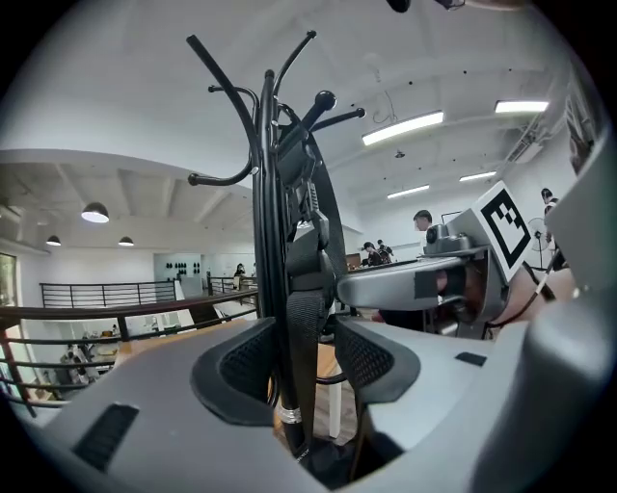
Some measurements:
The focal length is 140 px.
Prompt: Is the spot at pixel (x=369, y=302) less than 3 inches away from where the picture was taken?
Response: No

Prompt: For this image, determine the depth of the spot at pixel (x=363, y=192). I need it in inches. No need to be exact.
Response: ~165 inches

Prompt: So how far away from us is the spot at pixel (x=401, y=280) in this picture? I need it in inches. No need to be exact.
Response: ~3 inches

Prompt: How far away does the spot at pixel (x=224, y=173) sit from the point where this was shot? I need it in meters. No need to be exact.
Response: ~1.28 meters

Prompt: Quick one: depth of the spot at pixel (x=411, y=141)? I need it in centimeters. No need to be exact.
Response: ~222 centimeters

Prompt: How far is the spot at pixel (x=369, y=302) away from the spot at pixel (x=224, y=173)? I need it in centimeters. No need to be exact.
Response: ~168 centimeters

